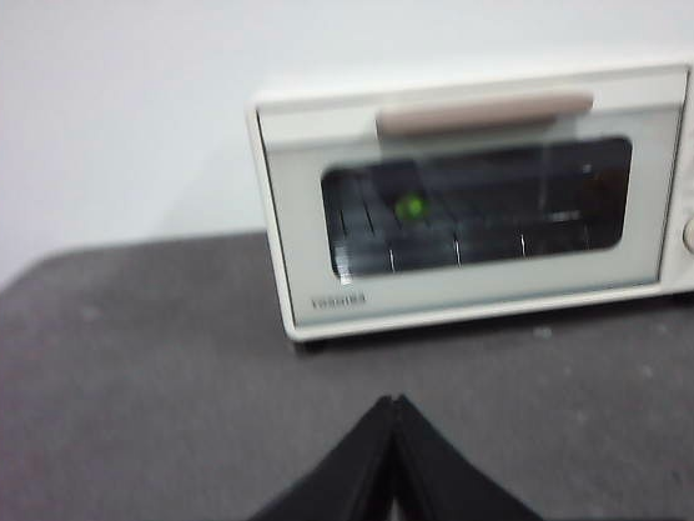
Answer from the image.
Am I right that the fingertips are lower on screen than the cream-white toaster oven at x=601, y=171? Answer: yes
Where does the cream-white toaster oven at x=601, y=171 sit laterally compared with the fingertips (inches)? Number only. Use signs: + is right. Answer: 5.9
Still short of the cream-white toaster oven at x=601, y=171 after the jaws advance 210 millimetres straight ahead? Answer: yes
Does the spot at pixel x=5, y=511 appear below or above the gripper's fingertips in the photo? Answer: below
